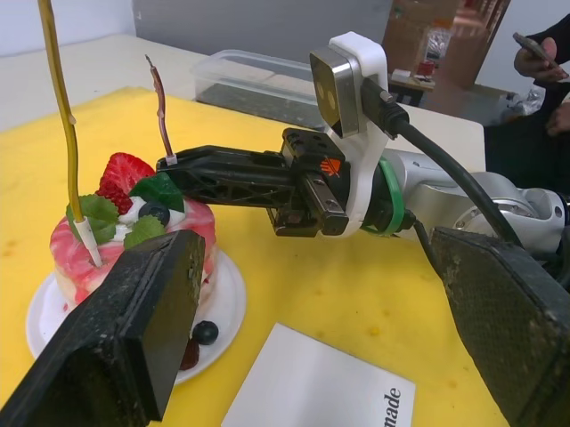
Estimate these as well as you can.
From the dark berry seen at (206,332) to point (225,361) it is 2 centimeters.
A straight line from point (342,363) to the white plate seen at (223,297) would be 8 centimeters long.
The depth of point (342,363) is 20 centimeters.
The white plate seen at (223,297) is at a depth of 21 centimeters.
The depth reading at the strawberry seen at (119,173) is 17 centimeters.
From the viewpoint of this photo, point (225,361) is 20 centimeters away.
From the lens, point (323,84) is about 17 centimeters away.
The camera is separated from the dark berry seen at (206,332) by 19 centimeters.
